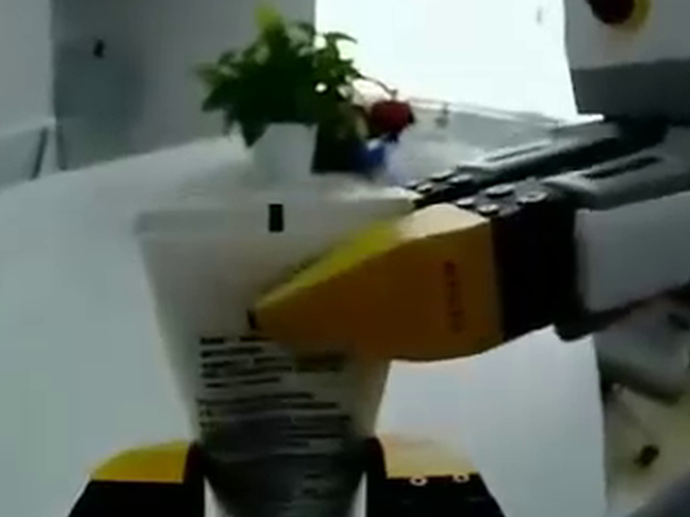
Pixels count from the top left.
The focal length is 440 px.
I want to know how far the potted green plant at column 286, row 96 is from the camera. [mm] Close to 826 mm.
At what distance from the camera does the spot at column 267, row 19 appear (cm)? It's roughly 87.2 cm from the lens.
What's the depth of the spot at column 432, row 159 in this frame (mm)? Depth: 686 mm.
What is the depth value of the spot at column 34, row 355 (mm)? It's about 301 mm away.
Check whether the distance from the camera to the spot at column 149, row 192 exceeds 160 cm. Nope.
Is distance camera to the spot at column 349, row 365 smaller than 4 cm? Nope.
